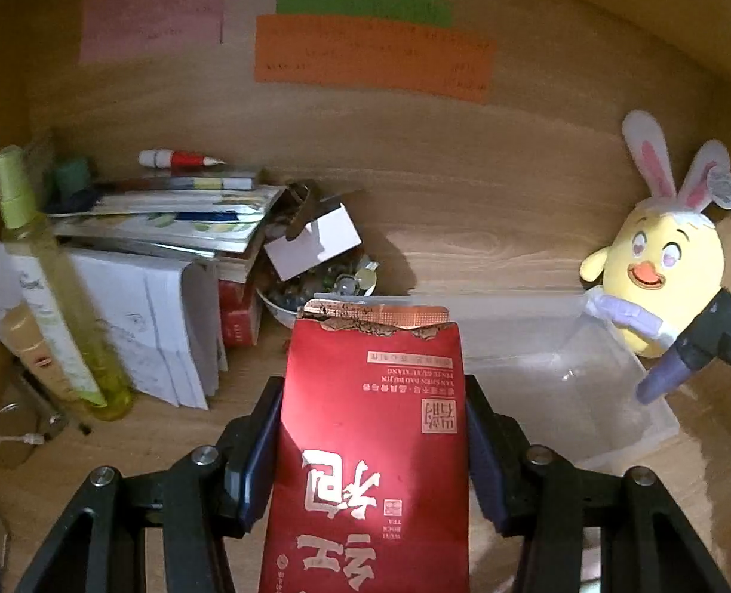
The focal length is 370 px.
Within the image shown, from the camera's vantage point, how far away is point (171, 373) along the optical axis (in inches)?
9.33

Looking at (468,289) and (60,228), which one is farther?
(468,289)

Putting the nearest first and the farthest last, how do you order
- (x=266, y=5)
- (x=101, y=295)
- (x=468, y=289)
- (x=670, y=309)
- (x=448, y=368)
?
(x=448, y=368) < (x=101, y=295) < (x=266, y=5) < (x=670, y=309) < (x=468, y=289)

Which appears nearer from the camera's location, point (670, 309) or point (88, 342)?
point (88, 342)

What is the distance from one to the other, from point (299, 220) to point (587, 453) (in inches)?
12.15

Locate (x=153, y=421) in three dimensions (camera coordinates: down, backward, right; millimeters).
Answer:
(101, -247, -171)

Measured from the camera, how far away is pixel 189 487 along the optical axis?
0.214ft

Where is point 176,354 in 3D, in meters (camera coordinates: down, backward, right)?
(0.039, -0.222, -0.127)

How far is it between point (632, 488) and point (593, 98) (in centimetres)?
38.2

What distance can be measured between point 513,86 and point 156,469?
1.449 ft

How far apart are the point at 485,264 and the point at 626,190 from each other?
0.694 feet

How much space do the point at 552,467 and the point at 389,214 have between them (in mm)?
315

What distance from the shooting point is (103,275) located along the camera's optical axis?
18.7cm

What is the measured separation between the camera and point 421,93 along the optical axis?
0.286 meters

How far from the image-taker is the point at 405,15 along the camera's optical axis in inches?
9.41

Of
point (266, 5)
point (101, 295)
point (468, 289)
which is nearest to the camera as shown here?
point (101, 295)

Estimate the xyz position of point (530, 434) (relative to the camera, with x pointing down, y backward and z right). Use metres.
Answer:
(0.117, -0.271, 0.138)

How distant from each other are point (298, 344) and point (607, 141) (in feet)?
1.312

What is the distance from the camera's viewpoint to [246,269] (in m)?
0.262

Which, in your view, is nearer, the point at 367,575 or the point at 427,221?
the point at 367,575

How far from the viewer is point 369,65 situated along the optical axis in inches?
10.50

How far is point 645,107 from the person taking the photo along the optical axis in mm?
284

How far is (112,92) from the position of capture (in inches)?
9.47
